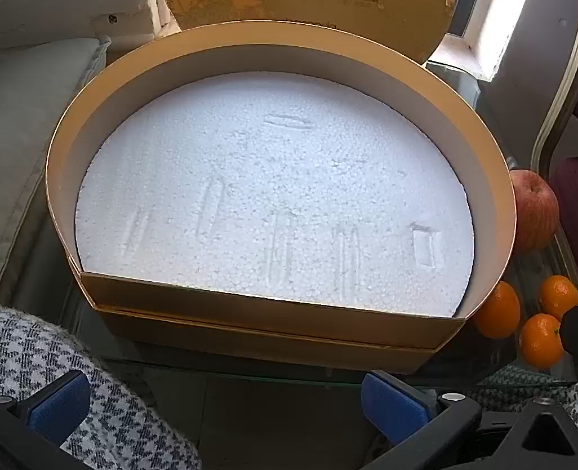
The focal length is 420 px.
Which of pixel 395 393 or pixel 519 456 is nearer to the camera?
pixel 519 456

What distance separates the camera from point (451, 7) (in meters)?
0.449

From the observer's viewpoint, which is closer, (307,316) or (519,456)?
(519,456)

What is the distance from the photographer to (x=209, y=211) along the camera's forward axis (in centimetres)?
33.9

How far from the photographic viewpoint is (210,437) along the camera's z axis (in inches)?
10.99

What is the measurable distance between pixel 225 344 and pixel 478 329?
0.207m

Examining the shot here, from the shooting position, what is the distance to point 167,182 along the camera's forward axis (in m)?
0.350

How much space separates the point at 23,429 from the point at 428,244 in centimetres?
33.1

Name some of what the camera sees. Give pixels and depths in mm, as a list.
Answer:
- white foam liner (271, 193): 358 mm
- gold box (271, 311): 231 mm
- red apple (536, 210): 333 mm

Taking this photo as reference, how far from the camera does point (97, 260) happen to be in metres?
0.302

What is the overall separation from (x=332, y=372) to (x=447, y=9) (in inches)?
17.56

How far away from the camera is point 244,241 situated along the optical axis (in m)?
0.328

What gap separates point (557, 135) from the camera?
0.500 metres

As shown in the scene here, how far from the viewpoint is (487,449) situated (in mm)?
86

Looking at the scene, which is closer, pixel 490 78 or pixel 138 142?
pixel 138 142

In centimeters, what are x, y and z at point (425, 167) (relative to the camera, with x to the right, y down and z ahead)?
(13.6, -6.8, 40.0)

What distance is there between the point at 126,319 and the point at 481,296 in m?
0.235

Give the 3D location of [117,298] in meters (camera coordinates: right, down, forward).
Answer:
(-0.101, 0.037, 0.232)
